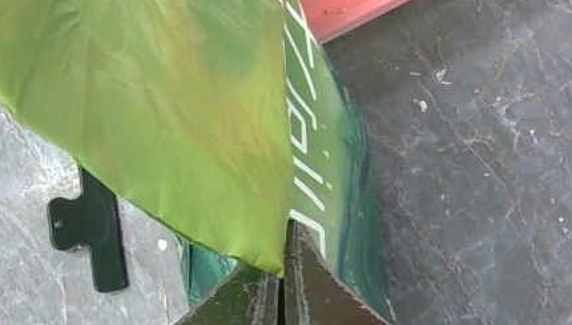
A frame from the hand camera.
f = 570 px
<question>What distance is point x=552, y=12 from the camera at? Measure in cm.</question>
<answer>The z-distance from the camera to point x=552, y=12 is 40.0 centimetres.</answer>
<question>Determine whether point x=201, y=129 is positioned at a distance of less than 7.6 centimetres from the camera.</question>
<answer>no</answer>
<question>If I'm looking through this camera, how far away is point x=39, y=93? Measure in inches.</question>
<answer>The distance between the lens and point x=39, y=93 is 2.8 inches.</answer>
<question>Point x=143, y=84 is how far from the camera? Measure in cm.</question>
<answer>The estimated depth of point x=143, y=84 from the camera is 9.1 centimetres.</answer>
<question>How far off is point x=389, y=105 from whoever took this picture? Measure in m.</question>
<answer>The distance from the camera to point x=389, y=105 is 0.399 metres.</answer>
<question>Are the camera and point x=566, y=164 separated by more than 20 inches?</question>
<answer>no</answer>
